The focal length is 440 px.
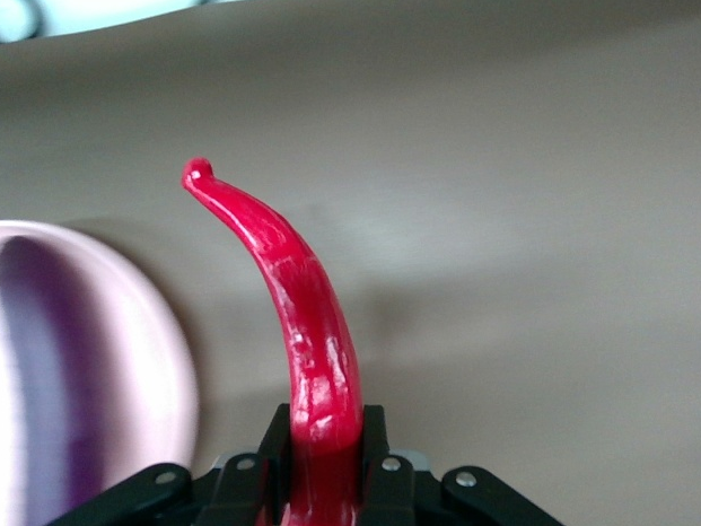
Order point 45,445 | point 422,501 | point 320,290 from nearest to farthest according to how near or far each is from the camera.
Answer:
1. point 422,501
2. point 320,290
3. point 45,445

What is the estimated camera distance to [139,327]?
0.25 meters

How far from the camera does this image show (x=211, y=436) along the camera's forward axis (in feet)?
0.83

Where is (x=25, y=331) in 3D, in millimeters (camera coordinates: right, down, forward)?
(-165, 35, 223)

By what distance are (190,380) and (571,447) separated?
22.1 cm

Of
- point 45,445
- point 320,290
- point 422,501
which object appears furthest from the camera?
point 45,445

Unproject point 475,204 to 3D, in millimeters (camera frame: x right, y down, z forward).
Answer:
(71, -33, 248)

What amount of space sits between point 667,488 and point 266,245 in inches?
10.31

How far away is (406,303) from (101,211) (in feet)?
0.61

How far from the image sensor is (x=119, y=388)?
246 millimetres

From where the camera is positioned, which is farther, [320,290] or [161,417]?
[161,417]

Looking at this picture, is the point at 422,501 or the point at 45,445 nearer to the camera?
the point at 422,501

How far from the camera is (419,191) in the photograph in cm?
24.9

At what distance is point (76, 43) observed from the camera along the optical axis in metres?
0.26

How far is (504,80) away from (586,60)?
4.8 centimetres

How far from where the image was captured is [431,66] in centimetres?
25.0

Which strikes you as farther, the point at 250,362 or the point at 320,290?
the point at 250,362

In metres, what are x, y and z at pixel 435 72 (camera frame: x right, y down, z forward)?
(0.049, -0.109, 0.250)

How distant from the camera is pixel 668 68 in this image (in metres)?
0.24

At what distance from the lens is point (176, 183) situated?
256 mm

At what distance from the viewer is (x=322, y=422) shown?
132mm

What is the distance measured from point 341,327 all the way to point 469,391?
0.14 metres

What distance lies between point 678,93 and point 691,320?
0.420 feet
